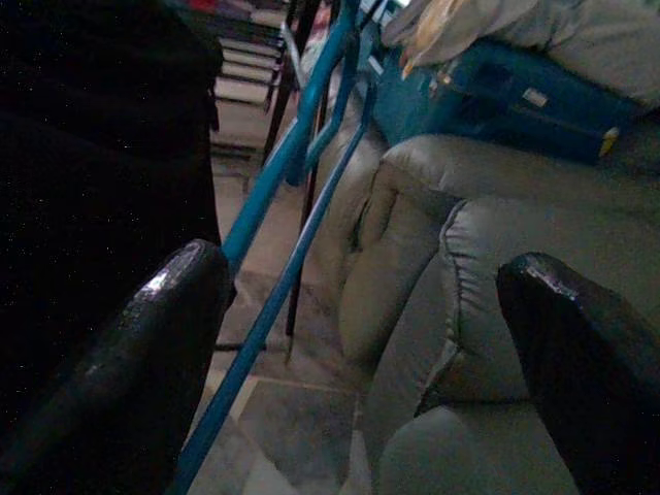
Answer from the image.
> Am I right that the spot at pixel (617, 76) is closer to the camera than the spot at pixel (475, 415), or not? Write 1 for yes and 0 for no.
0
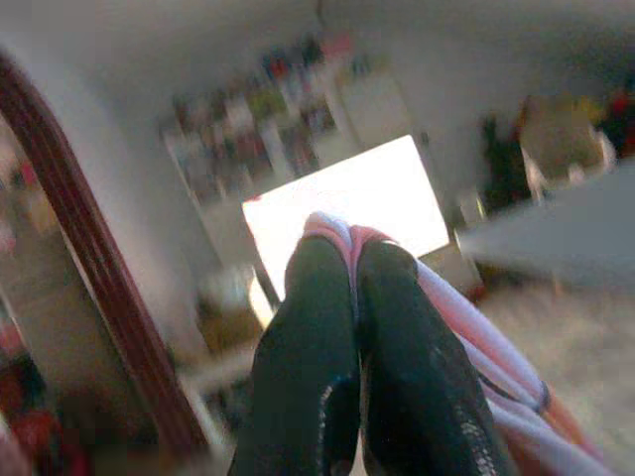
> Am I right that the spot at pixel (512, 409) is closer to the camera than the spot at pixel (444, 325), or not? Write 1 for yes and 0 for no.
0
